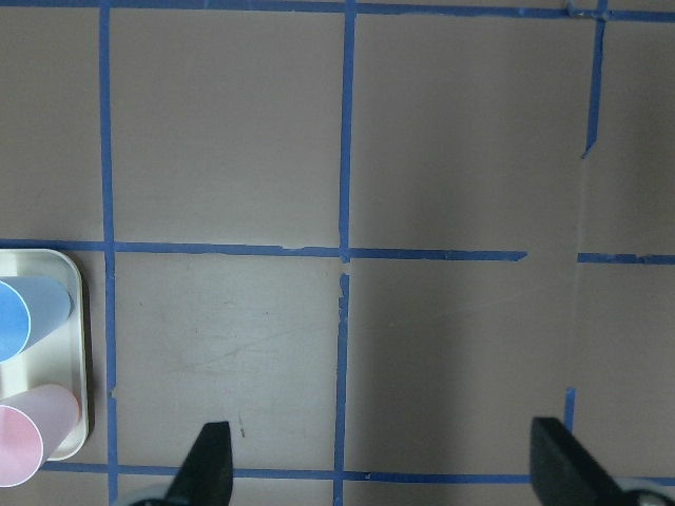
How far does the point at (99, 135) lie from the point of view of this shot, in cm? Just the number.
48.8
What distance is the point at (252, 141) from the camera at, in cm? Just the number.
48.8
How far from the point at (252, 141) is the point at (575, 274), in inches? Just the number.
13.9
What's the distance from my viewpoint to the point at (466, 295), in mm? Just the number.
503
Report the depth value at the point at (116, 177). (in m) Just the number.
0.492
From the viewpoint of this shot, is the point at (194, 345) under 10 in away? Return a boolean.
False
